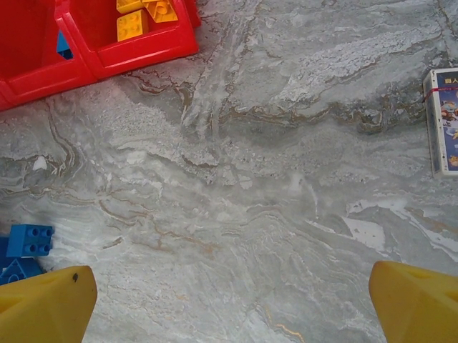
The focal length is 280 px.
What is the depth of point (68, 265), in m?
0.290
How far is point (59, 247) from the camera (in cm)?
29.9
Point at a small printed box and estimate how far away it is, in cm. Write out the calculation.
Position in the image: (444, 121)
Edge pixels: (440, 68), (440, 176)
Size in pixels = 176 - 68 = 108 px
Actual size ≈ 8.8 cm
Depth = focal length * actual size / size in pixels = 280 * 8.8 / 108 = 22.8 cm
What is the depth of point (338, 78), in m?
0.264
